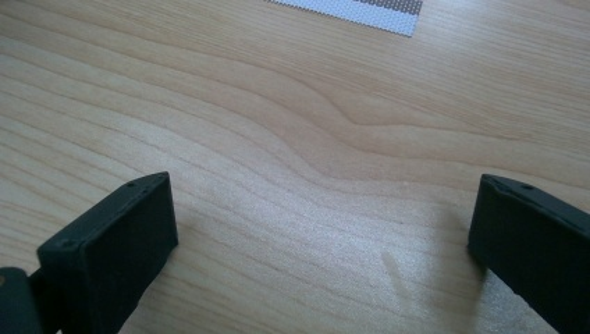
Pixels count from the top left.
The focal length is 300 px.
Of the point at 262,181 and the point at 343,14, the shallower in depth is the point at 262,181.
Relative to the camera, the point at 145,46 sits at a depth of 0.137 meters.
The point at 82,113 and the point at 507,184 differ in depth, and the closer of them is the point at 507,184.
